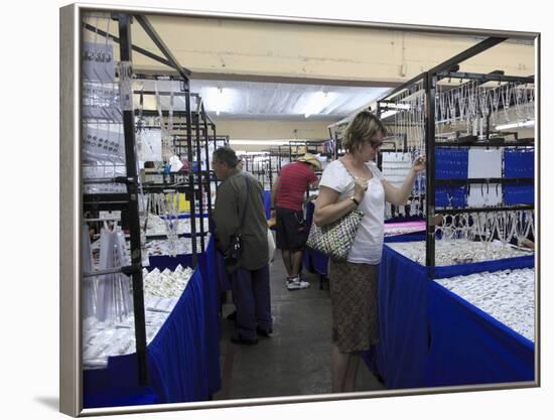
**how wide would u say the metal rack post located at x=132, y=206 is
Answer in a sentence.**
Edge to edge, the metal rack post located at x=132, y=206 spans 0.04 m.

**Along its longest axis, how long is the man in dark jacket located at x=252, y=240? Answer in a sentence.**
At full length, the man in dark jacket located at x=252, y=240 measures close to 1.58 m.

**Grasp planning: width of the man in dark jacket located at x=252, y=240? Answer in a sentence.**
The true width of the man in dark jacket located at x=252, y=240 is 0.39 m.

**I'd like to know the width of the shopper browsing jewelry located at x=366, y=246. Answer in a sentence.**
The shopper browsing jewelry located at x=366, y=246 is approximately 0.38 m in width.

